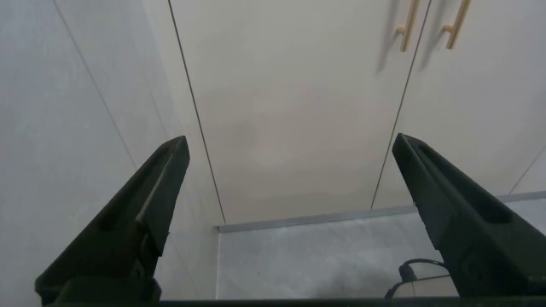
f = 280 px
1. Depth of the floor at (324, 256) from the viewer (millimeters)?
780 millimeters
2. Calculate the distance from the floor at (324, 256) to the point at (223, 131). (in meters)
0.472 meters
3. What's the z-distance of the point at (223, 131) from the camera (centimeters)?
54.1 centimeters
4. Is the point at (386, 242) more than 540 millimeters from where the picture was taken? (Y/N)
Y
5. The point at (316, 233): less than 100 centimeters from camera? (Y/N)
Y
